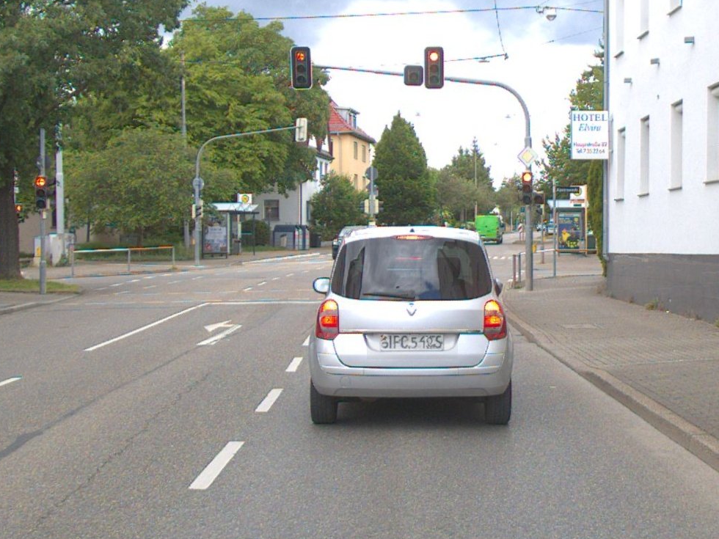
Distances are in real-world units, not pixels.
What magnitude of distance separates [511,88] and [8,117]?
14.0 meters

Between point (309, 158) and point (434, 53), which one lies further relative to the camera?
point (309, 158)

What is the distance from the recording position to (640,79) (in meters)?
22.7

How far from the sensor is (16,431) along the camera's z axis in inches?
374

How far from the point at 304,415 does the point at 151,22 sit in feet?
86.8

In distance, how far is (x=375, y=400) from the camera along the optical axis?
30.9 ft

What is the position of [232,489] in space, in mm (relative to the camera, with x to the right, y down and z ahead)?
(-752, 1254, 7233)

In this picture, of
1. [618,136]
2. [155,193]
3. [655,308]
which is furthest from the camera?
[155,193]

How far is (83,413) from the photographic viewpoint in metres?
10.3

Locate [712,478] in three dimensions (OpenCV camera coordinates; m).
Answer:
(2.26, 1.28, 7.46)

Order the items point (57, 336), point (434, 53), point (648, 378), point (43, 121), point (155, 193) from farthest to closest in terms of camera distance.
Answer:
point (155, 193), point (43, 121), point (434, 53), point (57, 336), point (648, 378)

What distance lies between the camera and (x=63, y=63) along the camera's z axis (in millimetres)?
37150

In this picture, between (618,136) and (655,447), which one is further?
(618,136)

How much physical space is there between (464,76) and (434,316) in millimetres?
22377

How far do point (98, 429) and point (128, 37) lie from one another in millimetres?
26546

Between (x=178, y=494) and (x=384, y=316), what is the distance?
8.21 ft

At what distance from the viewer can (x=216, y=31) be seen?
80.2 metres

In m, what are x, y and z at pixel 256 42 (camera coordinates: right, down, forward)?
(-6.59, -13.91, 76.96)

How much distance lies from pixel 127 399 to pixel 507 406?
3.79m

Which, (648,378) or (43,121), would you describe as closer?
(648,378)

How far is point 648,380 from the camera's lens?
11.4 m

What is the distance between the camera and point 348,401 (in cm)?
968

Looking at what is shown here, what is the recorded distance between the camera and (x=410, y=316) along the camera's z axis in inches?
358
